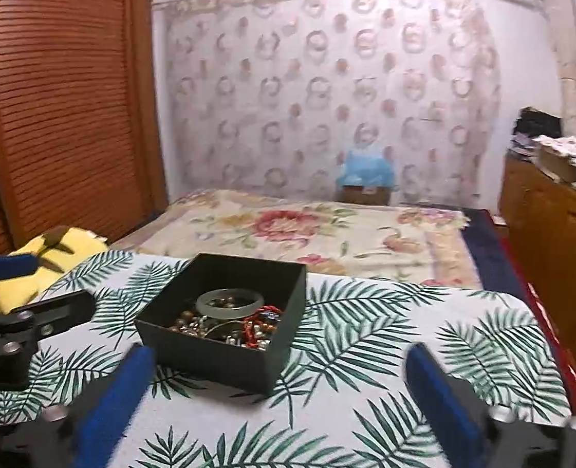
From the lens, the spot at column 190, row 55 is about 77.3 inches away.
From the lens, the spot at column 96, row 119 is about 39.7 inches away.
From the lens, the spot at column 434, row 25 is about 61.0 inches away.
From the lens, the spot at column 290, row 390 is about 9.6 inches away.
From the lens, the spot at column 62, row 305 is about 5.1 inches away.
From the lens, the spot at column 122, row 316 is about 13.3 inches away.
